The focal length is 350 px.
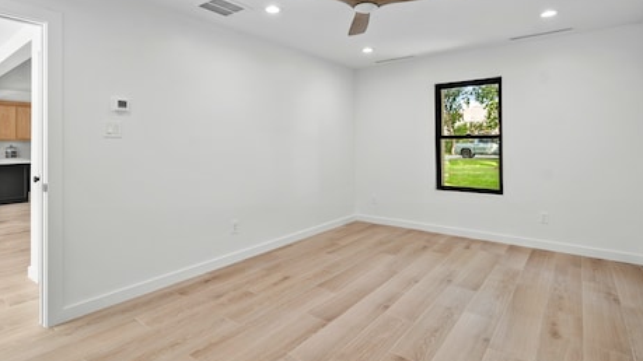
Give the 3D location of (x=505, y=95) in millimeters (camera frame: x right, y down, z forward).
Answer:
(2331, -1083, 4321)

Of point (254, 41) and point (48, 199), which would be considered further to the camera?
point (254, 41)

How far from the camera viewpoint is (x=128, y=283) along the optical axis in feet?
9.62

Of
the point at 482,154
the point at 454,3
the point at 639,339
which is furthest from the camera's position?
the point at 482,154

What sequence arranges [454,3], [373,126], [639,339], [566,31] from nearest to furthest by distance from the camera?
1. [639,339]
2. [454,3]
3. [566,31]
4. [373,126]

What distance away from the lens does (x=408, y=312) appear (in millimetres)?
2663

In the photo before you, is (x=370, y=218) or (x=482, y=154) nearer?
(x=482, y=154)

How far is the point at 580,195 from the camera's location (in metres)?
3.92

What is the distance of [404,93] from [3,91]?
8.53 meters

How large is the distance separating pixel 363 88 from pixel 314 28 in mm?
2079

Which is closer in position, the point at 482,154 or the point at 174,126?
the point at 174,126

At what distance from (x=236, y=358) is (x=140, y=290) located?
4.47 ft

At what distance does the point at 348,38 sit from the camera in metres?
3.96

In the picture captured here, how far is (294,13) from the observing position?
3.20m

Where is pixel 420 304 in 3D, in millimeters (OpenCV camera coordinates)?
(793, 977, 2796)

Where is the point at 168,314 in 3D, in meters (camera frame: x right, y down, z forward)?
(-1.14, 0.99, 2.65)

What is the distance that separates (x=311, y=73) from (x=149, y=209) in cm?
280

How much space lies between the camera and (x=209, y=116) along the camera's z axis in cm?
349

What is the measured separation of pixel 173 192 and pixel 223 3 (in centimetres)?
176

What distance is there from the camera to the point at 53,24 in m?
2.40

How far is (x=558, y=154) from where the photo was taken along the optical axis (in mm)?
4024

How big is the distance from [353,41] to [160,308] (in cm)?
340

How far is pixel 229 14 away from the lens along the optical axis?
3.23 meters
